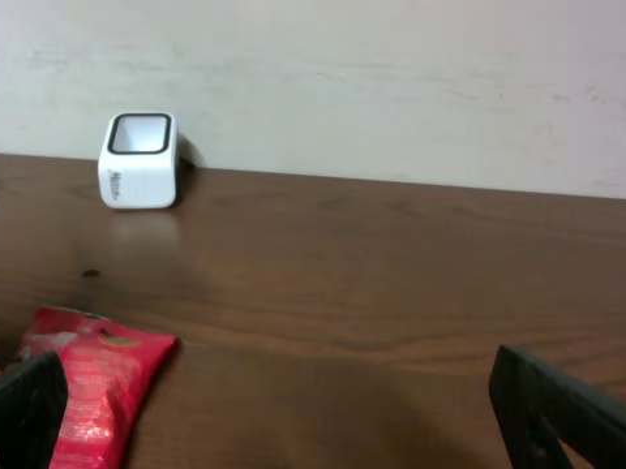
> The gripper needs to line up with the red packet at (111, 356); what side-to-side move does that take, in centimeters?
left 10.2 centimeters
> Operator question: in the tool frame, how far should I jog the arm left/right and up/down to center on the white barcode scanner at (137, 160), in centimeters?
left 15.4 centimeters; down 5.3 centimeters
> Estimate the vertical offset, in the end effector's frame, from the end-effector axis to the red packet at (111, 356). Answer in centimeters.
down 11.2 centimeters
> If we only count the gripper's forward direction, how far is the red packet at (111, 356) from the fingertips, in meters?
approx. 0.139 meters
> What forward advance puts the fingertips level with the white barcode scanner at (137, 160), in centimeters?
approx. 39.6 centimeters
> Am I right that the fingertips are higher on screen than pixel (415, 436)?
yes
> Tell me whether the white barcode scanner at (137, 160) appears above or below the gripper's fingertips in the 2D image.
above
